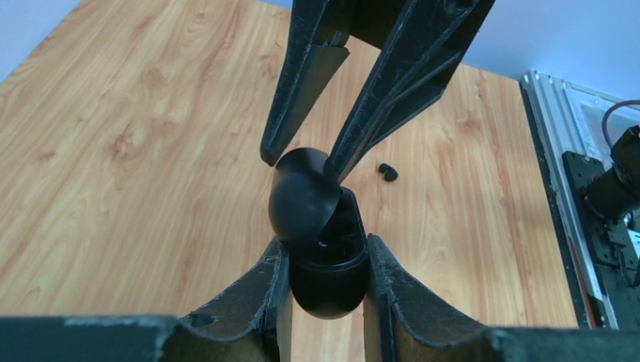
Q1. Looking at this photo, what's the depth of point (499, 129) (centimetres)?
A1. 63.8 cm

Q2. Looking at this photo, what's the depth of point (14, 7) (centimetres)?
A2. 46.4 cm

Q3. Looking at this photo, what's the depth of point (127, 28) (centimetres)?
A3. 57.3 cm

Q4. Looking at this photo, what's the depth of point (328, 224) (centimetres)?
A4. 12.3 cm

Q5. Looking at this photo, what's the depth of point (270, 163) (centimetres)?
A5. 15.8 cm

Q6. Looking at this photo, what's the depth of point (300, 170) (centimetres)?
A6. 12.9 cm

